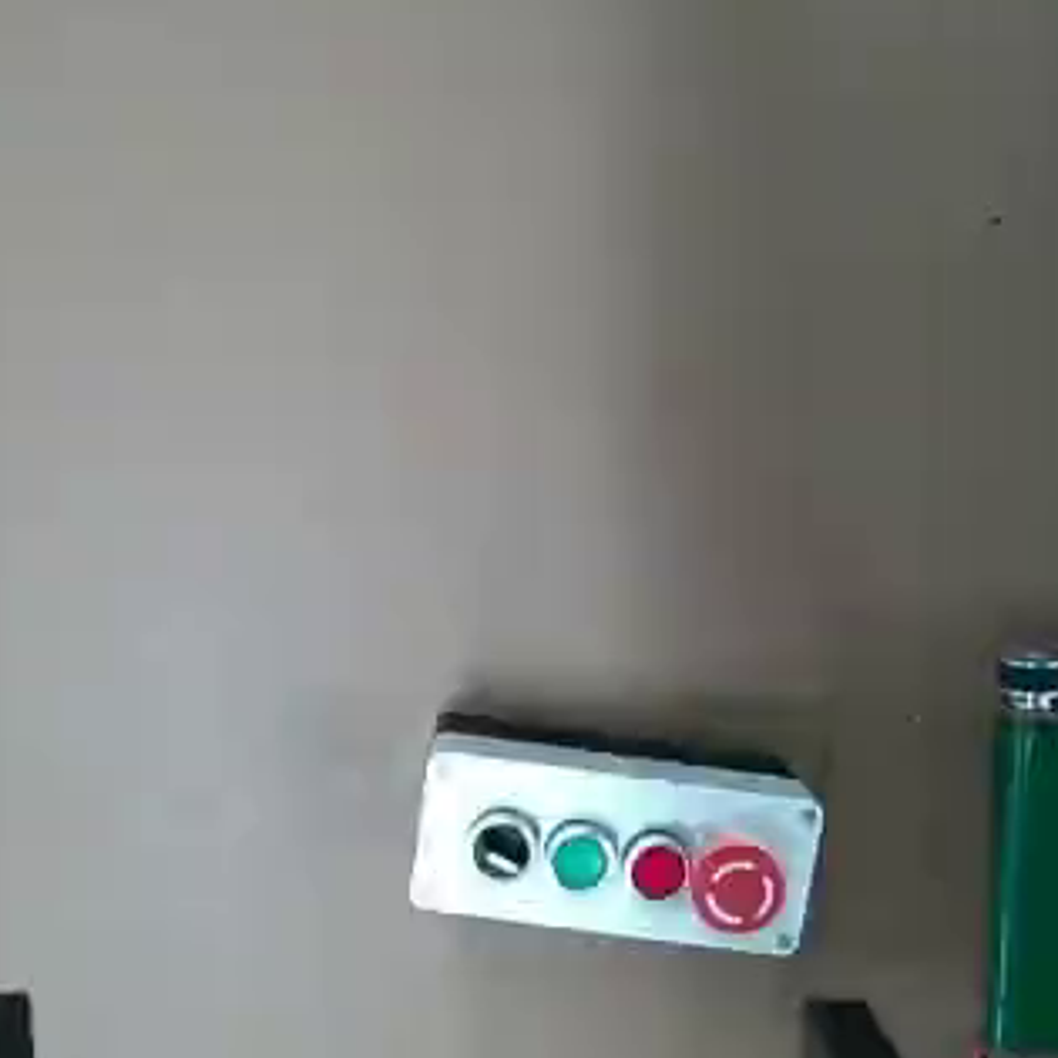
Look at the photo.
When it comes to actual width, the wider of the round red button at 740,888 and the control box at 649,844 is the control box.
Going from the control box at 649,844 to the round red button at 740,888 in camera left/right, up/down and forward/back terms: 0.036 m to the right, 0.016 m down and 0.010 m back.
